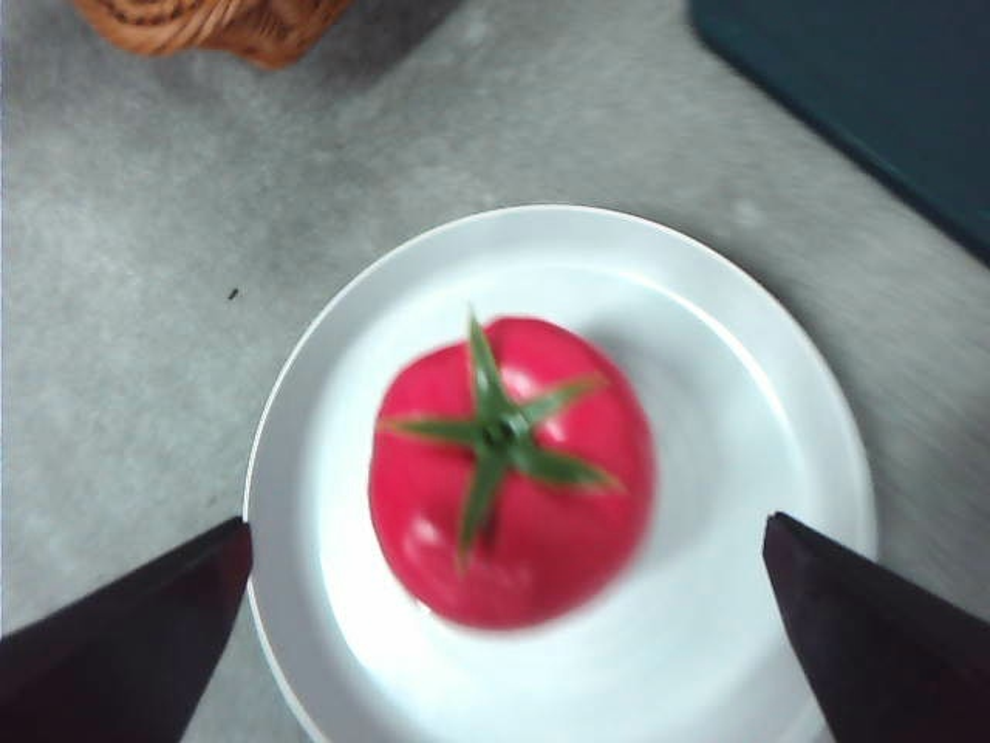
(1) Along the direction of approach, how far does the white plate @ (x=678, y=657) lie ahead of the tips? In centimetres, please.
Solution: About 5 centimetres.
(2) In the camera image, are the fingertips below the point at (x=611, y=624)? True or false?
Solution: False.
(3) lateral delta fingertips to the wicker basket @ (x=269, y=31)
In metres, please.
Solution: Roughly 0.09 metres left for the wicker basket @ (x=269, y=31).
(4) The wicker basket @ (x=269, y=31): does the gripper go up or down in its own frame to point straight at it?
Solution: In the gripper's own frame, pointing straight at the wicker basket @ (x=269, y=31) requires the gripper to move up.
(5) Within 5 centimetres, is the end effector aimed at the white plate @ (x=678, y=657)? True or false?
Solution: False
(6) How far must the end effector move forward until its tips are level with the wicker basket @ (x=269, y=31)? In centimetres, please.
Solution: Looks like 18 centimetres.
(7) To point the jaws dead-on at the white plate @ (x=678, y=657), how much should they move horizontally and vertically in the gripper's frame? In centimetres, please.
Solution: The in-plane displacement from the gripper axis to the white plate @ (x=678, y=657) amounts to 5 centimetres right and 8 centimetres down.
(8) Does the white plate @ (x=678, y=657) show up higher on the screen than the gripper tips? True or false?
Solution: False.
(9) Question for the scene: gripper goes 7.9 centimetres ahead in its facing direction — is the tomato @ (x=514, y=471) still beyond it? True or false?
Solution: False
